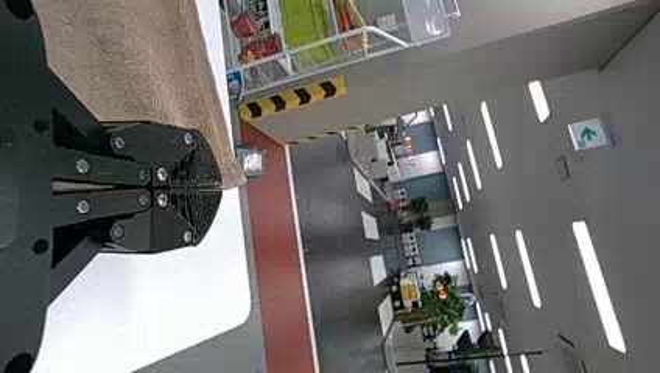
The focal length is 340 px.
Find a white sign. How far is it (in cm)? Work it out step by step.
Location: (587, 132)
Endpoints: (585, 122), (591, 147)
Apparent size = √((591 - 585)² + (147 - 122)²) = 26 px
Actual size ≈ 21.3 cm
Depth = focal length × actual size / apparent size = 340 × 21.3 / 26 = 278.5 cm
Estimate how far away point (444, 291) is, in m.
8.48
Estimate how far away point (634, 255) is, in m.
2.70
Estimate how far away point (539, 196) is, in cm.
450.3
